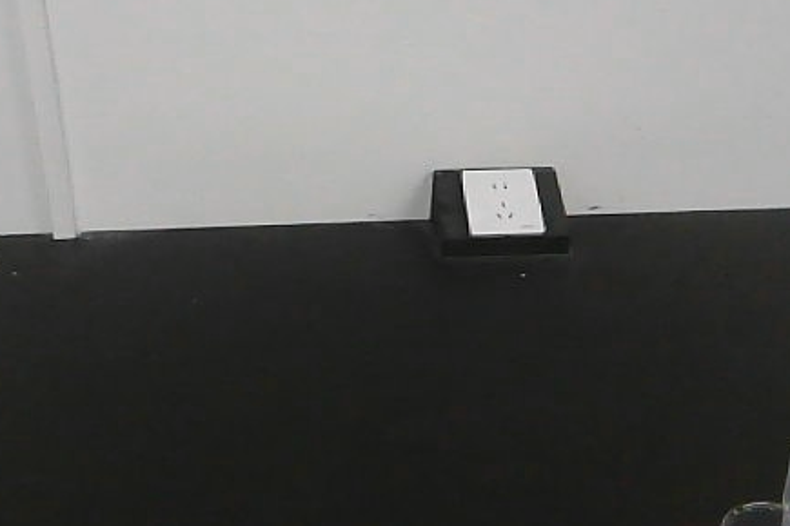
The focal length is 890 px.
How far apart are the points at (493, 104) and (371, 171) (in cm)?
16.3
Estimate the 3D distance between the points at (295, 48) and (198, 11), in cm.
11.2
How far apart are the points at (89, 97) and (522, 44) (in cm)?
48.6
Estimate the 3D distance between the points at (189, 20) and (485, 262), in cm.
42.0
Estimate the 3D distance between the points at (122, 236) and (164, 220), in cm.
5.2
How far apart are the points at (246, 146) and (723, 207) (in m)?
0.603
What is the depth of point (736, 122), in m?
1.076
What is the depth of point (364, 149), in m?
1.048
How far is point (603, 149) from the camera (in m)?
1.068
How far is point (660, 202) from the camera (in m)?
1.108
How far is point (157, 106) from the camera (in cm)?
100.4
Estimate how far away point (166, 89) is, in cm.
99.8
